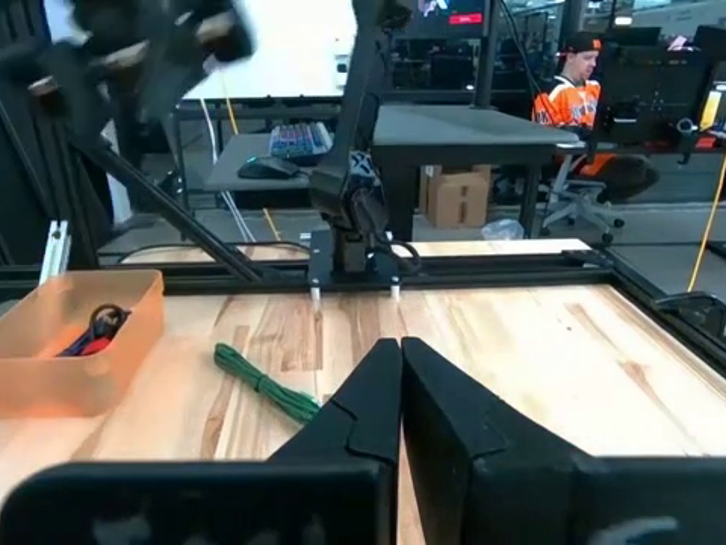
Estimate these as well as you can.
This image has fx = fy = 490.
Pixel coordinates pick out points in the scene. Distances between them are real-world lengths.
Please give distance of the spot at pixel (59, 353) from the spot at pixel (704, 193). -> 4248 mm
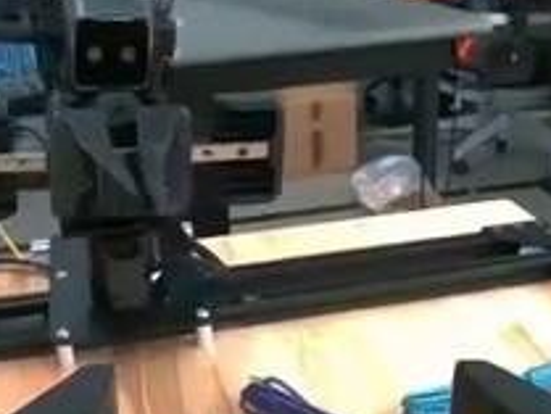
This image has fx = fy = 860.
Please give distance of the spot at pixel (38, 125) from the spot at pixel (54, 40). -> 66 mm
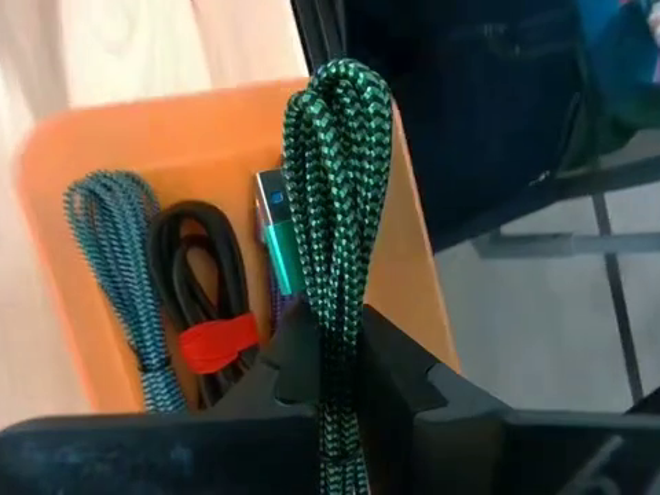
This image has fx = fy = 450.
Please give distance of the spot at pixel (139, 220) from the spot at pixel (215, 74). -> 111 mm
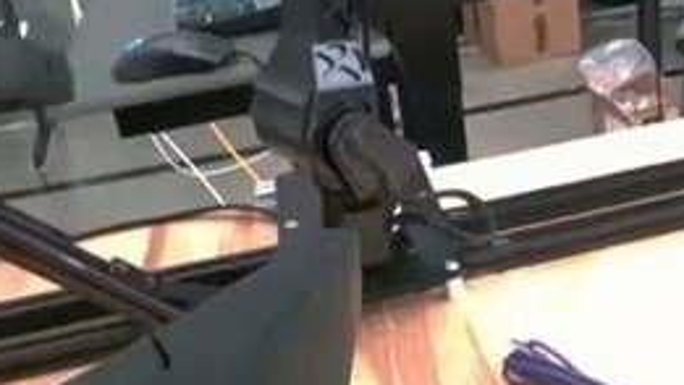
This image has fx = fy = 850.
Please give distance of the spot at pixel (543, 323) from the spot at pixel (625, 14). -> 3132 mm
